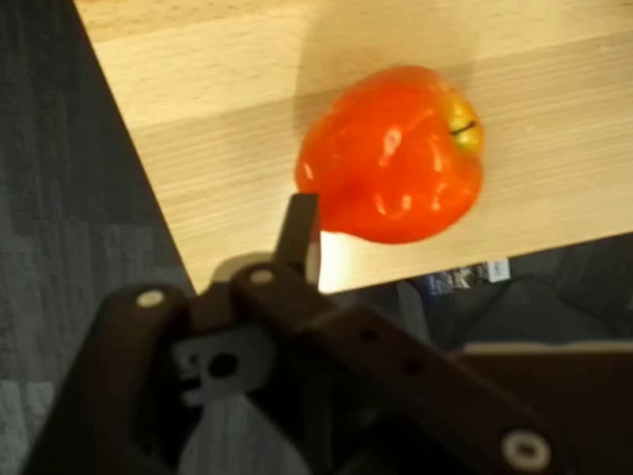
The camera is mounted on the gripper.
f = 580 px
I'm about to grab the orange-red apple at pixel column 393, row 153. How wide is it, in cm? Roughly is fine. 8
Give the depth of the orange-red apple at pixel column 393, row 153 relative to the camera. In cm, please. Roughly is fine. 23
